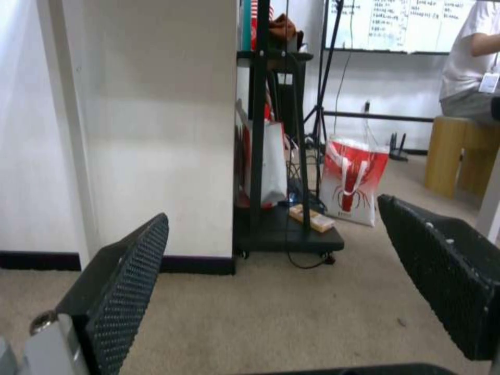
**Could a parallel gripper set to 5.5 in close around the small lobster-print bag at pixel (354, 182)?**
no

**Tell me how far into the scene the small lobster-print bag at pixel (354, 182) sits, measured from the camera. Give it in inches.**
The depth is 48.4 in.

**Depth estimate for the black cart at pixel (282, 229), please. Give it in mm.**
I'd say 988 mm.

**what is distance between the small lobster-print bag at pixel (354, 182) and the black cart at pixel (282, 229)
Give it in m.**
approx 0.474 m

